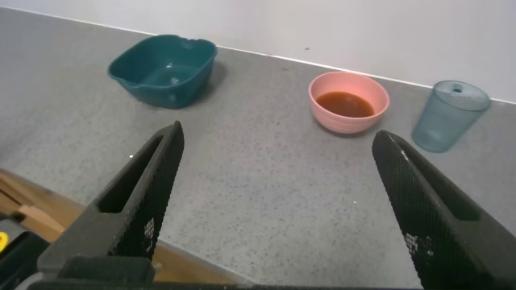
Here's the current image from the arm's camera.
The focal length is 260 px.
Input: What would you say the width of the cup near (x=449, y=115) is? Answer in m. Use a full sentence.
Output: A grasp on the cup near (x=449, y=115) requires a jaw opening of about 0.08 metres.
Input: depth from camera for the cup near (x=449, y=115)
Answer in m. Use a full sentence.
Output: The cup near (x=449, y=115) sits 0.42 metres from the camera.
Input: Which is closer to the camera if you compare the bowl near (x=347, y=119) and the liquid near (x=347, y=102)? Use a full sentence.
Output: Between the bowl near (x=347, y=119) and the liquid near (x=347, y=102), the one more in the foreground is the bowl.
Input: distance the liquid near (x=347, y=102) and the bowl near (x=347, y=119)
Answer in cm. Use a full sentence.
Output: The straight-line distance between the liquid near (x=347, y=102) and the bowl near (x=347, y=119) is 12 centimetres.
